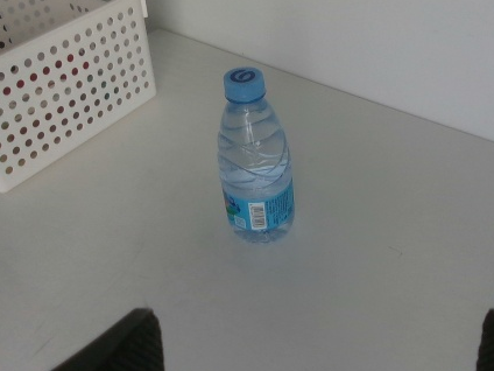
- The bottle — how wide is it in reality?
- 6.1 centimetres
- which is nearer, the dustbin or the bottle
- The bottle
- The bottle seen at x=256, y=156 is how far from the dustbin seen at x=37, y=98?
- 26.9 centimetres
